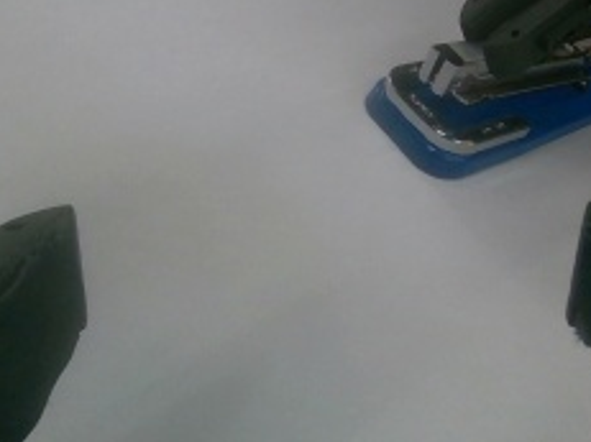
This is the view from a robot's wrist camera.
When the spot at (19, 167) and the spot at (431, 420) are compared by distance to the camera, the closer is the spot at (431, 420).
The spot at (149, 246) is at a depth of 18 cm.
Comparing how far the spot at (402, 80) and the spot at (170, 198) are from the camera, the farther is the spot at (402, 80).
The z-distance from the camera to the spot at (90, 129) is 21 cm.
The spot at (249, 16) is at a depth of 28 cm.
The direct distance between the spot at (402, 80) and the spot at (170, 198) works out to 11 cm.
